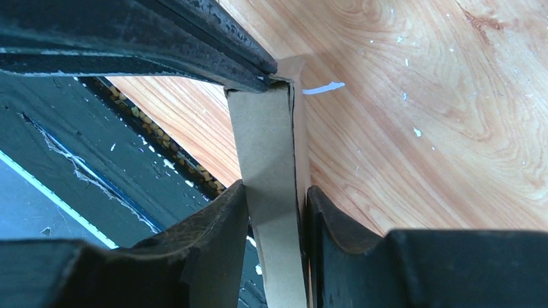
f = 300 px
Distance from the fingertips to the cardboard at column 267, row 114: 48 mm.
